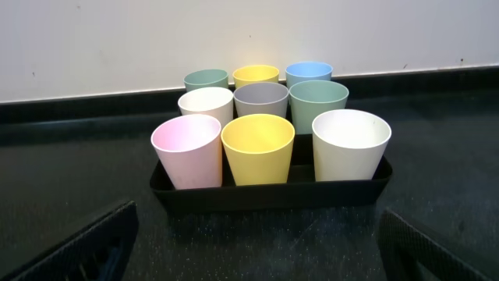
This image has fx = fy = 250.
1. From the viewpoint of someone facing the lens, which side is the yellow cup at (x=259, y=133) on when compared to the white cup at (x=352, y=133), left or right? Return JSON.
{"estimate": "right"}
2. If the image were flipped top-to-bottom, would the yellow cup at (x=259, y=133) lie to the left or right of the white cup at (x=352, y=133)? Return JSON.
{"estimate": "left"}
